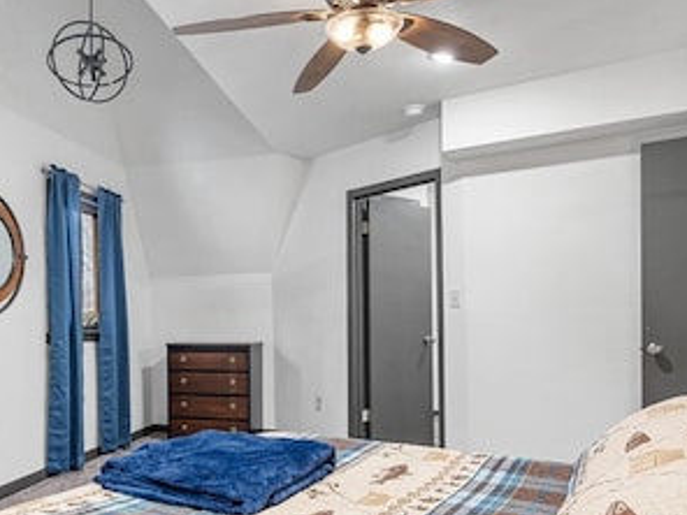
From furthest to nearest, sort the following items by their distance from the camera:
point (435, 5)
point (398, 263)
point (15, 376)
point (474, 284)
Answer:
point (398, 263) → point (474, 284) → point (15, 376) → point (435, 5)

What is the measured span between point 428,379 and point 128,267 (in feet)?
8.49

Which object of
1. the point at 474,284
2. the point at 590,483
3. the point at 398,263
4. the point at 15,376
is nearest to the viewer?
the point at 590,483

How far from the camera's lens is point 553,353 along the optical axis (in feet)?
12.7

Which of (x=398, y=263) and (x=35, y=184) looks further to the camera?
(x=398, y=263)

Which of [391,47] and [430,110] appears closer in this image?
[391,47]

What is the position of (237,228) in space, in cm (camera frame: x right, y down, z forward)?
(-90, -22, 493)

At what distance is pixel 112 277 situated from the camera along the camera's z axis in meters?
4.47

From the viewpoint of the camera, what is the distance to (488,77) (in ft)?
11.9

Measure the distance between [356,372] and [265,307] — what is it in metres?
1.00

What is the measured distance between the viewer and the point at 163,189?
489cm

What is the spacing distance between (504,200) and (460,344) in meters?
0.92

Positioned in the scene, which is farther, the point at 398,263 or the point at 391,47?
the point at 398,263

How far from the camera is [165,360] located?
205 inches

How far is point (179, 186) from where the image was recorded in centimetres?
485

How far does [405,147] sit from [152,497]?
3337 millimetres

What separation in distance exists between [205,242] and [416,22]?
312 cm

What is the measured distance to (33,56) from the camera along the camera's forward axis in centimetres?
356

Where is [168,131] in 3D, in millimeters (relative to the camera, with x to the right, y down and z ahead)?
(-1378, -964, 4605)

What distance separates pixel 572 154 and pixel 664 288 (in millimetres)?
913

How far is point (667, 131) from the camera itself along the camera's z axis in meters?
3.76

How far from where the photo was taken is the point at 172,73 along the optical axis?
4.24m

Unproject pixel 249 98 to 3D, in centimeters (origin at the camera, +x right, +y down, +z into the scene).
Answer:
(-58, -91, 360)
